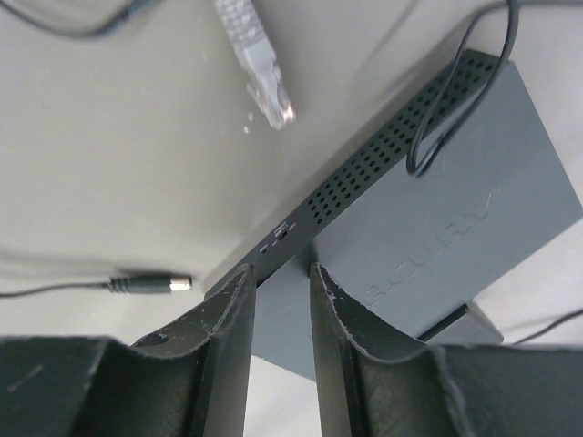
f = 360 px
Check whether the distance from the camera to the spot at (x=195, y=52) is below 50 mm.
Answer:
no
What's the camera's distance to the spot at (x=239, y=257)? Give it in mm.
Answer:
171 mm
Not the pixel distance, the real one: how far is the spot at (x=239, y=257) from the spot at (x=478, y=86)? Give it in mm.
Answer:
120 mm
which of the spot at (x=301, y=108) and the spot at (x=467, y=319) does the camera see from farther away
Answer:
the spot at (x=467, y=319)
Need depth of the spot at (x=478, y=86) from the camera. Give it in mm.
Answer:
119 mm
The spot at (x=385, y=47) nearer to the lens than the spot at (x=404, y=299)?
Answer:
yes
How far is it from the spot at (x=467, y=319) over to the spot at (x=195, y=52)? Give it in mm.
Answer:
182 mm
